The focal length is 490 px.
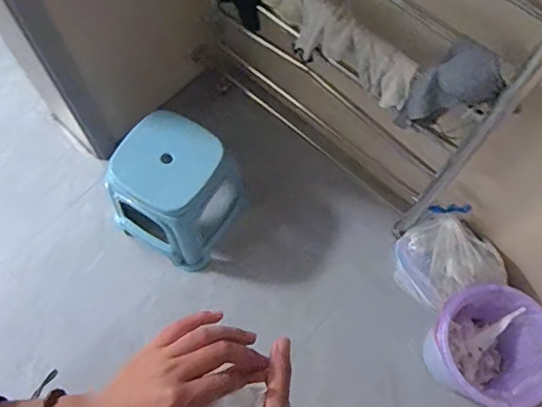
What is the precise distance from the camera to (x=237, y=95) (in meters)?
1.562

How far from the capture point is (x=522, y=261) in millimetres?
1336

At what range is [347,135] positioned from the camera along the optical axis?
1471 millimetres

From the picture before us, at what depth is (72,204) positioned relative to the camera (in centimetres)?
148.7

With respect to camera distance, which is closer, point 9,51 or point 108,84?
point 108,84

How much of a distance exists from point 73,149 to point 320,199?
801 millimetres

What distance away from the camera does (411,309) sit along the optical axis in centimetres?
136.6

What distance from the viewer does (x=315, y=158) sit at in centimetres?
153.3

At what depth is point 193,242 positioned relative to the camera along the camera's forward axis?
1.312m

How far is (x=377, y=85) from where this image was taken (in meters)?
1.038

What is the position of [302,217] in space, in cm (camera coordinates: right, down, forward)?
(9.7, 4.3, 152.6)

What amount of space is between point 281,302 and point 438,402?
0.491m

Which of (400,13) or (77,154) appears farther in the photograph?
(77,154)

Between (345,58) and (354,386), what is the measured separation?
2.840ft

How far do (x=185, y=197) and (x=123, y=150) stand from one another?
21.1cm

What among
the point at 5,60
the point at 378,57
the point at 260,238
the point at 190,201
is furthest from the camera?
the point at 5,60

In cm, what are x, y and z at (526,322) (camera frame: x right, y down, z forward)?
(61.0, 28.4, 118.1)

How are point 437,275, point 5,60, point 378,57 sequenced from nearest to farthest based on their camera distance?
point 378,57 → point 437,275 → point 5,60

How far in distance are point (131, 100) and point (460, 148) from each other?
3.286 ft

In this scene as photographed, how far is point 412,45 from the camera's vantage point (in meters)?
1.043

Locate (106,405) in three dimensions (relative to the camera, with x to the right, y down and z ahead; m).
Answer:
(-0.122, 0.150, 0.367)

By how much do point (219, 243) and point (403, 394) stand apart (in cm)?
66.1
